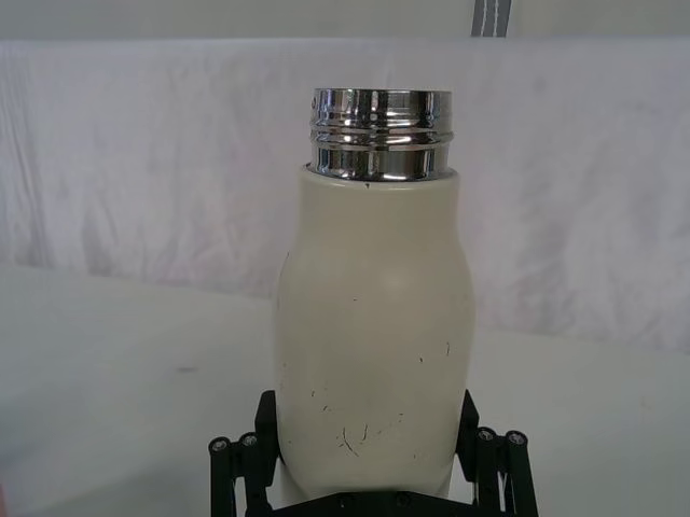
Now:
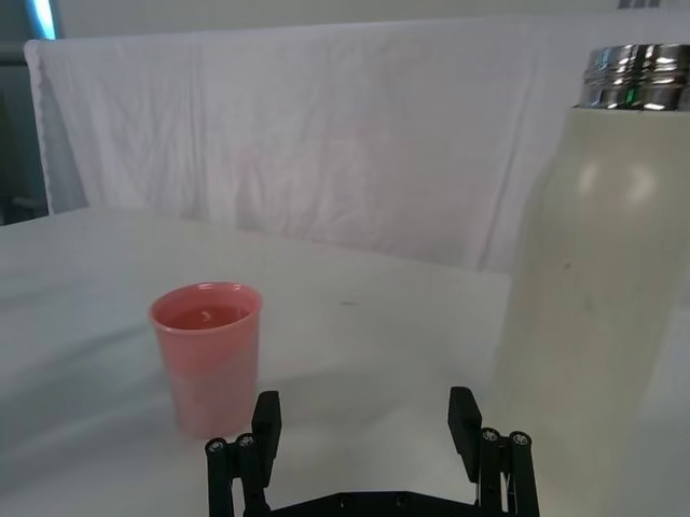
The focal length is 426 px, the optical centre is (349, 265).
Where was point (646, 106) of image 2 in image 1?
[384, 175]
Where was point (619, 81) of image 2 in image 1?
[346, 139]
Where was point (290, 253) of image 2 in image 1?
[138, 301]
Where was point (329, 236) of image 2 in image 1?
[192, 275]
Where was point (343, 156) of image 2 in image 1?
[197, 187]
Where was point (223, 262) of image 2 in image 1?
[47, 320]
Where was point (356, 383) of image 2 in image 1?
[162, 488]
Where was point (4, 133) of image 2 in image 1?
out of view
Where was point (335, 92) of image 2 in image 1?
[182, 115]
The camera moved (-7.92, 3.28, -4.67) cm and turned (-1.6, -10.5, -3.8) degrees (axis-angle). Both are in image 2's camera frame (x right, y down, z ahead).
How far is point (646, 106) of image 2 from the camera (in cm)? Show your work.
Match in image 1: (384, 175)
Lens distortion: small
With the camera's turn undone = (384, 175) rotated by (1.6, 10.5, 3.8) degrees = (472, 164)
Disparity in x = 472 - 646 = -174 px
Pixels from centre = 472 - 349 = 123 px
Depth = (focal length × move right - pixels from centre × move ahead) / disparity = (426 × (-7.92) - 123 × (-4.67)) / (-174) = (-3373.92 - (-574.41)) / (-174) = -2799.51 / (-174) = 16.1 cm
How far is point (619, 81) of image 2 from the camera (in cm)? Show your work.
Match in image 1: (346, 139)
Lens distortion: small
With the camera's turn undone = (346, 139) rotated by (1.6, 10.5, 3.8) degrees = (434, 126)
Disparity in x = 434 - 619 = -185 px
Pixels from centre = 434 - 349 = 85 px
Depth = (focal length × move right - pixels from centre × move ahead) / disparity = (426 × (-7.92) - 85 × (-4.67)) / (-185) = (-3373.92 - (-396.95)) / (-185) = -2976.97 / (-185) = 16.1 cm
